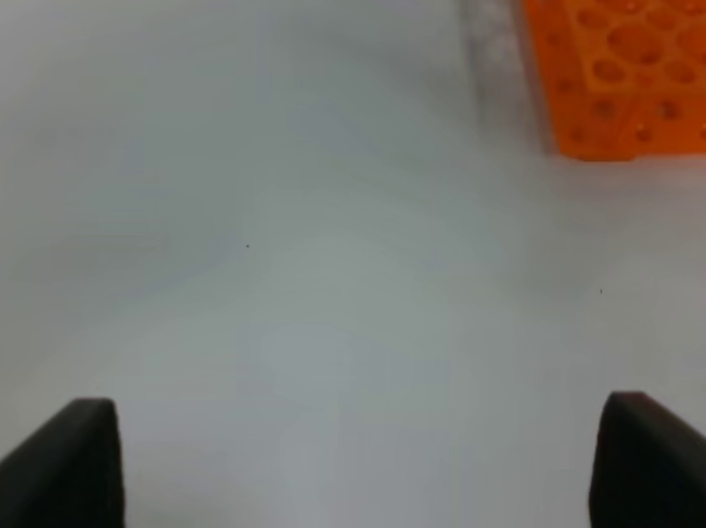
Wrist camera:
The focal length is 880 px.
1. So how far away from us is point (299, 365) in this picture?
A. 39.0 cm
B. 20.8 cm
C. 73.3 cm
A
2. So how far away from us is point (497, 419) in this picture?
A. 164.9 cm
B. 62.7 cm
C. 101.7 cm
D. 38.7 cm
D
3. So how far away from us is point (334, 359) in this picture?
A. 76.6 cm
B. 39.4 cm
B
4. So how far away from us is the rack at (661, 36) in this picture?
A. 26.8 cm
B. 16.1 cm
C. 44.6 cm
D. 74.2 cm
C
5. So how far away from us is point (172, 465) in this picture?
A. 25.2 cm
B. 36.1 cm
B
